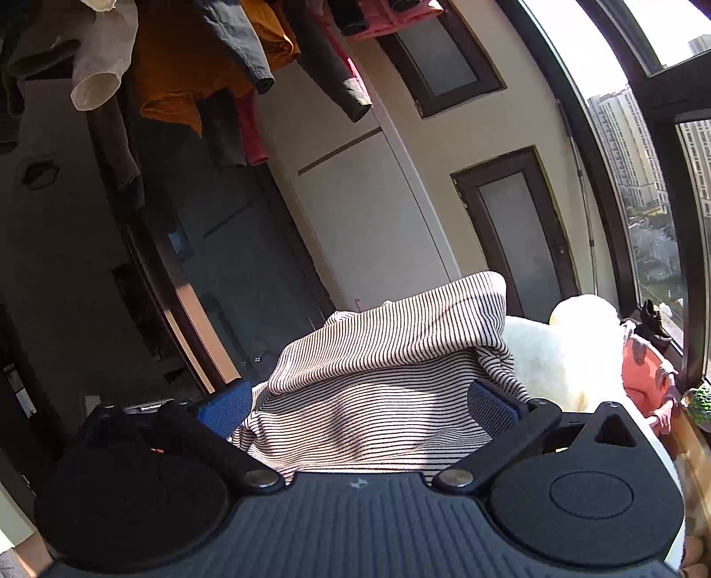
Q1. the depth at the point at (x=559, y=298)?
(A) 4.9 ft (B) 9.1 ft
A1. A

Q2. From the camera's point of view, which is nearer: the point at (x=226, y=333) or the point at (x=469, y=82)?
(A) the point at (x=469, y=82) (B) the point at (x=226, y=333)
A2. A

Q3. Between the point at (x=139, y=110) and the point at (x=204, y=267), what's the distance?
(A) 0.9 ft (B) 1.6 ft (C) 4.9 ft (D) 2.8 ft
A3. C

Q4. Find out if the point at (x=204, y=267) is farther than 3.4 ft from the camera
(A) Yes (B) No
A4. A

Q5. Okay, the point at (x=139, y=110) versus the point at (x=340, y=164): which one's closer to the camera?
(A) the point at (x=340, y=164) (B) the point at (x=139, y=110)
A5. B

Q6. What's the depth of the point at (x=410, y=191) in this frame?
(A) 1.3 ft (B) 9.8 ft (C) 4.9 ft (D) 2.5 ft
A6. C

